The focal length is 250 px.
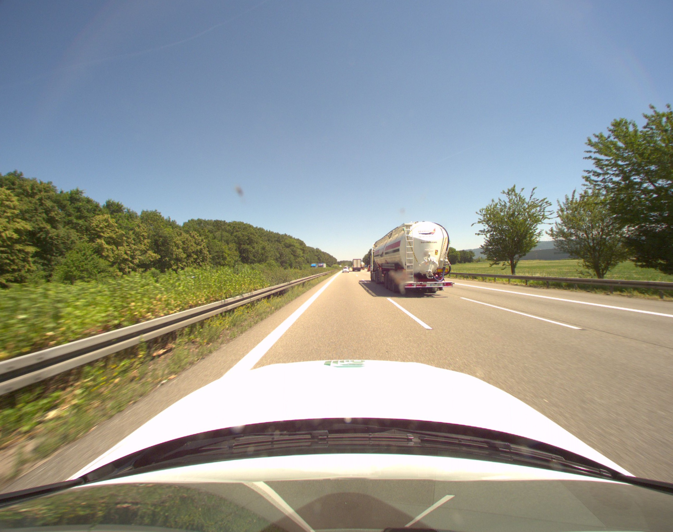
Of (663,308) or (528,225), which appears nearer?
(663,308)

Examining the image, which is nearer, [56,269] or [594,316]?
[594,316]

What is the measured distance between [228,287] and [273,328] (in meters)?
1.76

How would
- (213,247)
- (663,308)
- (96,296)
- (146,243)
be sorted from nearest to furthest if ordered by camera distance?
(663,308) < (96,296) < (146,243) < (213,247)

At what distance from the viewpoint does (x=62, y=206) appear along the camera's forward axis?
3541 cm

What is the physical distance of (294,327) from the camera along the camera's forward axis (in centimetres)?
643

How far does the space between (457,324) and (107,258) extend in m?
51.6

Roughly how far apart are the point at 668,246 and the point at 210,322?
22.2 metres

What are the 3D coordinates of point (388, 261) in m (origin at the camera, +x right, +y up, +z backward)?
(3.22, 0.23, -17.28)

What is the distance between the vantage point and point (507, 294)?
13.0 metres

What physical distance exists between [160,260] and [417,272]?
66291 mm

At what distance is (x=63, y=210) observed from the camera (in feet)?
119

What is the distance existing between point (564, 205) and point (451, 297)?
1724 cm

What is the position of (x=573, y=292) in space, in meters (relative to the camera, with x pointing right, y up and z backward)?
(12.11, -1.47, -13.16)

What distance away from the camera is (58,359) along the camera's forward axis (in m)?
2.78

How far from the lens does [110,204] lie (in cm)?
4632

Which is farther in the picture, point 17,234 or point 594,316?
point 17,234

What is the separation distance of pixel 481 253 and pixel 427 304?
27.1 m

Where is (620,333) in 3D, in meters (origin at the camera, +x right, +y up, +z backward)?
(6.01, -1.47, -5.41)

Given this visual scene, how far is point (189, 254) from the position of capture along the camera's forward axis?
61.0m

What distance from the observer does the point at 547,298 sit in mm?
11160

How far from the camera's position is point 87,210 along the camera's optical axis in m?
47.3

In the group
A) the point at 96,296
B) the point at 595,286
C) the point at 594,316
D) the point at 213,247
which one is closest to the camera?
the point at 594,316
